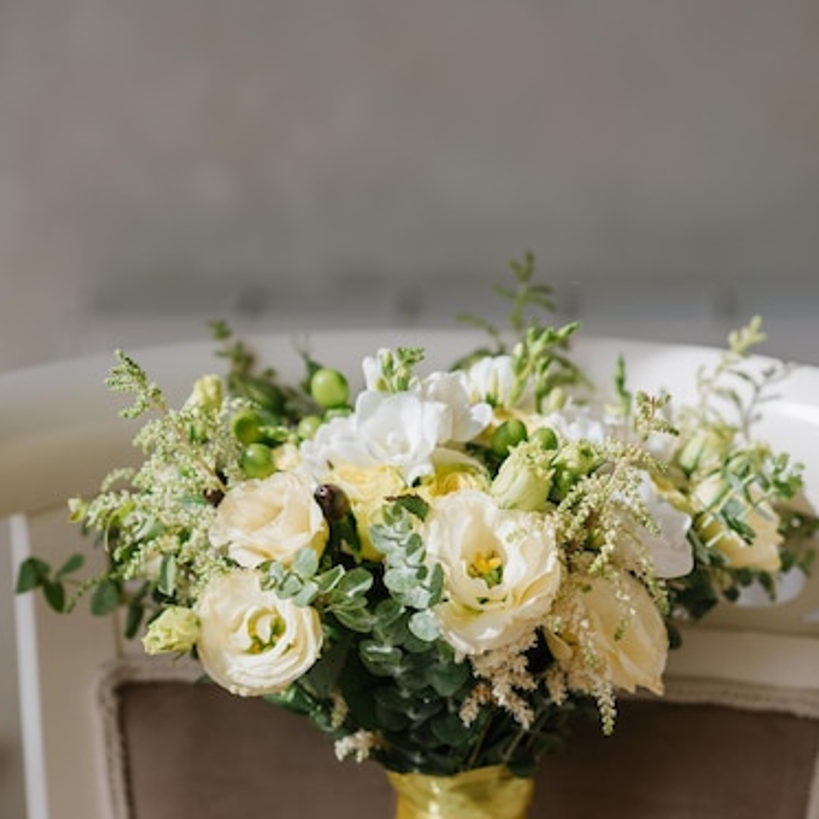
What's the white lisianthus at [490, 571]'s width in millimetres? 61
Tell me the distance from the camera to the white lisianthus at [490, 571]. Use millimetres. 1024
how far is it the white lisianthus at [490, 571] to the wedding bouquet at [442, 633]
Use millimetres. 31
What's the camera's distance to the wedding bouquet at [442, 633] in millimetres? 1023
